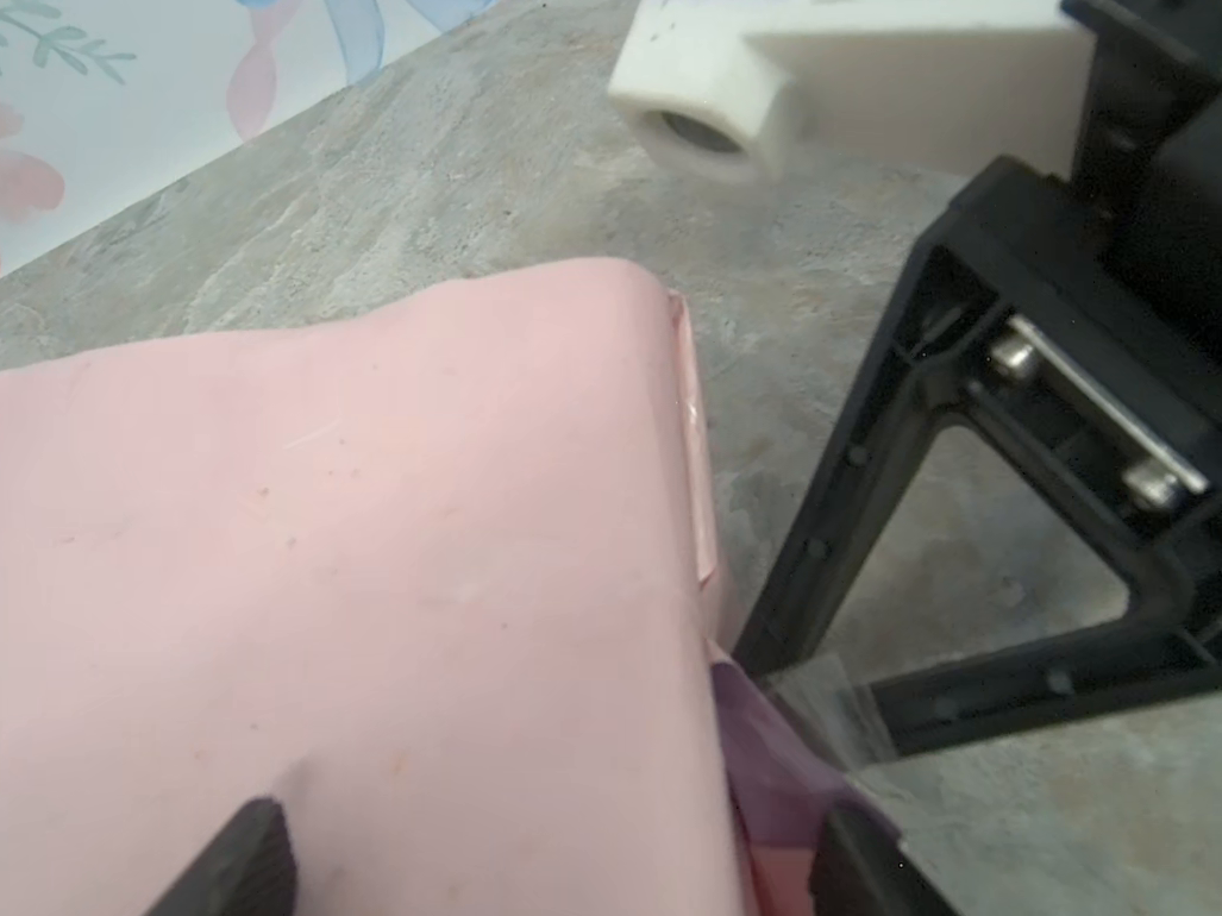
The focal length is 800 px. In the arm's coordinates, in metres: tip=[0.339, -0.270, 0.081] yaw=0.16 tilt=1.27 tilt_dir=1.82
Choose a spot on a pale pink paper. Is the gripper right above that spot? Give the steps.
Pale pink paper: pixel (321, 566)
Where the gripper would land: (554, 847)
Offset right in the image ~ -0.035 m
Offset up in the image ~ 0.039 m
Image right, in the arm's axes = (cos(yaw), sin(yaw)) = (cos(0.16), sin(0.16)) = (0.987, 0.159)
Image up, in the arm's axes = (-sin(yaw), cos(yaw)) = (-0.159, 0.987)
Move = offset right * image right + offset up * image up = -0.035 * (0.987, 0.159) + 0.039 * (-0.159, 0.987) = (-0.041, 0.033) m
New position = tip + move = (0.339, -0.270) + (-0.041, 0.033) = (0.298, -0.237) m
Distance to move = sqrt((-0.041)**2 + 0.033**2) = 0.053 m
Lined up (within 0.02 m)? 0.053 >= 0.02, so no
